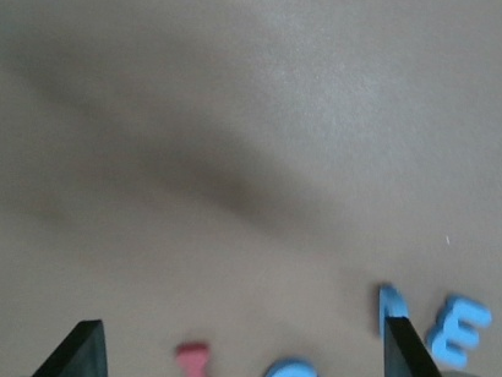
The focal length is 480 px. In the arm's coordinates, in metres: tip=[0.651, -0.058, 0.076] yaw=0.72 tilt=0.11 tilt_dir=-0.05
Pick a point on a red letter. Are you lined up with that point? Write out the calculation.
Red letter: pixel (197, 373)
Going straight down, the gripper lands at: (240, 234)
Gap right in the image ≈ -0.026 m
Gap up in the image ≈ -0.077 m
Image right, in the arm's axes = (cos(yaw), sin(yaw)) = (cos(0.72), sin(0.72)) = (0.752, 0.659)
Image up, in the arm's axes = (-sin(yaw), cos(yaw)) = (-0.659, 0.752)
Move = gap right * image right + gap up * image up = -0.026 * (0.752, 0.659) + (-0.077) * (-0.659, 0.752) = (0.031, -0.075) m
Target = tip + move = (0.651, -0.058) + (0.031, -0.075) = (0.682, -0.133) m
Distance to move = sqrt(0.031^2 + (-0.075)^2) = 0.081 m
Lined up (within 0.02 m)? 0.081 >= 0.02, so no
